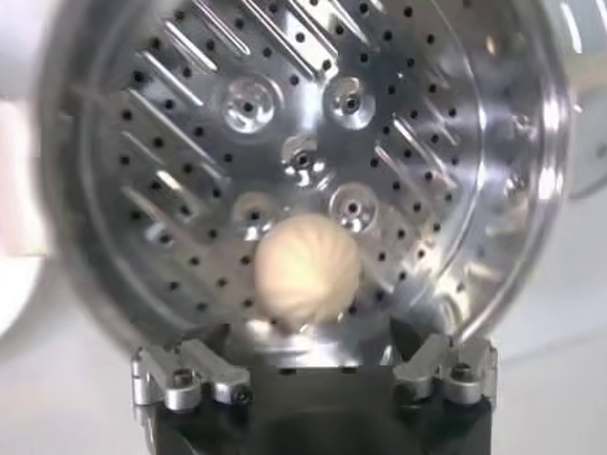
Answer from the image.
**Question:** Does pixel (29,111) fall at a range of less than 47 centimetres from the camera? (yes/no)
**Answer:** yes

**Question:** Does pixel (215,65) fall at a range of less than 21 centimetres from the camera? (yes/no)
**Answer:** no

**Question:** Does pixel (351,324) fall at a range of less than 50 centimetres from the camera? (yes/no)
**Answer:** yes

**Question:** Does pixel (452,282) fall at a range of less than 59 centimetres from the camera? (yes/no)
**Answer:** yes

